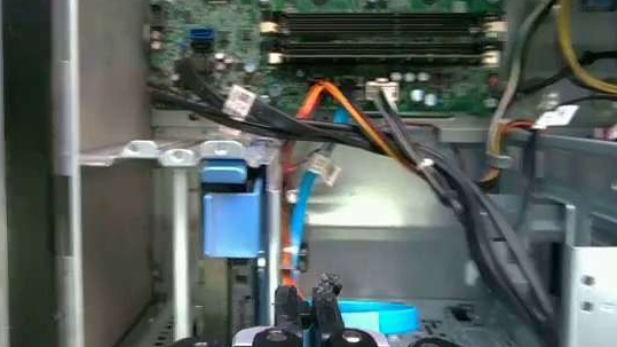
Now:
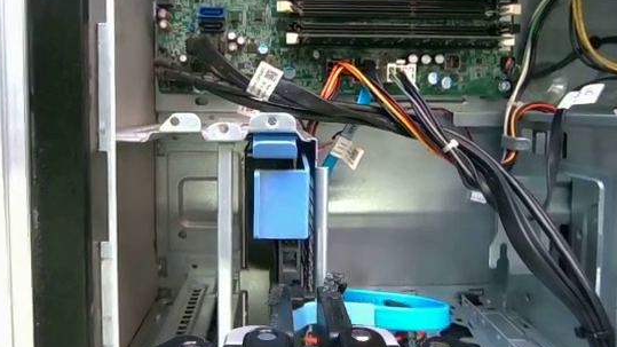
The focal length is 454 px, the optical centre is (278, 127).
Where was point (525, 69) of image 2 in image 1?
[513, 85]
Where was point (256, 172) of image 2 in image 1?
[208, 195]
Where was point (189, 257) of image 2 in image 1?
hidden
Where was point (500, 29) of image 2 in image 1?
[484, 46]
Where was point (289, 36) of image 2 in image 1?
[272, 56]
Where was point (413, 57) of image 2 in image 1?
[396, 75]
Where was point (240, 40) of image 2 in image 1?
[228, 60]
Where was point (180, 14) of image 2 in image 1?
[172, 35]
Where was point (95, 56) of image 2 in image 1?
[59, 90]
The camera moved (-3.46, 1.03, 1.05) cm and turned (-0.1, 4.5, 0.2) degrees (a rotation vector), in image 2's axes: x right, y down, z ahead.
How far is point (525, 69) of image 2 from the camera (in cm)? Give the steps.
In image 1: (513, 85)
Lens distortion: small
Without the rotation = (513, 85) rotated by (0.1, -4.5, -0.2) degrees = (469, 85)
Parallax in x = 469 - 525 = -56 px
Pixels from centre = 469 - 278 = 191 px
Depth = (focal length × move right - pixels from centre × move ahead) / parallax = (454 × (-3.46) - 191 × 1.05) / (-56) = (-1570.84 - 200.55) / (-56) = -1771.39 / (-56) = 31.6 cm
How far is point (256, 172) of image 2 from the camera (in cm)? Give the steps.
In image 1: (208, 195)
Lens distortion: small
Without the rotation = (208, 195) rotated by (0.1, -4.5, -0.2) degrees = (171, 196)
Parallax in x = 171 - 256 = -85 px
Pixels from centre = 171 - 278 = -107 px
Depth = (focal length × move right - pixels from centre × move ahead) / parallax = (454 × (-3.46) - (-107) × 1.05) / (-85) = (-1570.84 - (-112.35)) / (-85) = -1458.49 / (-85) = 17.2 cm
